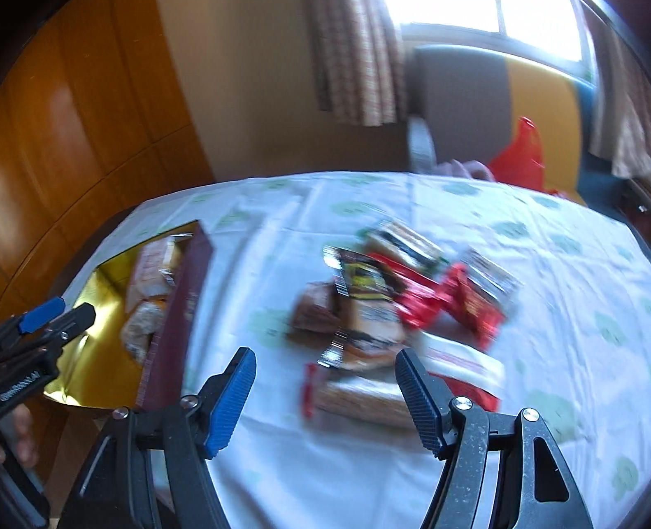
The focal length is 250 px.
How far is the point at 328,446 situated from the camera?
14.8 cm

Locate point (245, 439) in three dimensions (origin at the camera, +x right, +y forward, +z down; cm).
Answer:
(-6.4, 15.7, 13.7)

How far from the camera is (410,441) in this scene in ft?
0.46

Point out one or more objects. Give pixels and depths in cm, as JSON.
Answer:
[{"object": "bench", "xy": [467, 99], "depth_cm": 71.7}]

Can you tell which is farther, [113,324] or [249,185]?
[249,185]

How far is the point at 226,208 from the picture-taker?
460 mm

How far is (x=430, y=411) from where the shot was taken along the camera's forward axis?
62 millimetres

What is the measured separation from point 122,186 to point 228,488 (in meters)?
1.54

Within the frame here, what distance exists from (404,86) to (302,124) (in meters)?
0.64

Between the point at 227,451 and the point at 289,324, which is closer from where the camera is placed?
the point at 227,451

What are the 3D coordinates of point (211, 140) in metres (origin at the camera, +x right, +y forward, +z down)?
(-0.809, 1.533, -0.906)

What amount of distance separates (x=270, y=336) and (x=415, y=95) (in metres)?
1.15

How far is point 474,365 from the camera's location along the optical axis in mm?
158

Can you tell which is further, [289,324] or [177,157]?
[177,157]

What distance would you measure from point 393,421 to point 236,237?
1.070 feet

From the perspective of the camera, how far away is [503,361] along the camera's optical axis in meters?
0.17

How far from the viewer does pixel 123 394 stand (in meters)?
0.20

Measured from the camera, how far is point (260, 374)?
0.662 feet
